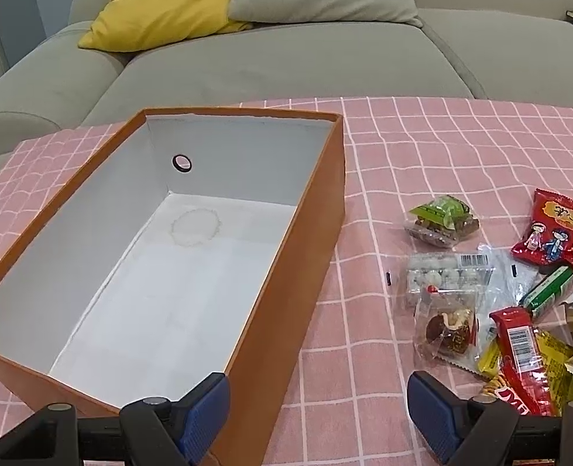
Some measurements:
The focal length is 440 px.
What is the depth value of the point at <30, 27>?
213.0cm
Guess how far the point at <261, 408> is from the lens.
25.0cm
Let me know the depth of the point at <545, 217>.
38.2cm
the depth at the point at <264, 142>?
41.0cm
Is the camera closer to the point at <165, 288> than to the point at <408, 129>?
yes
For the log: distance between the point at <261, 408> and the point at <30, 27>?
281.0cm
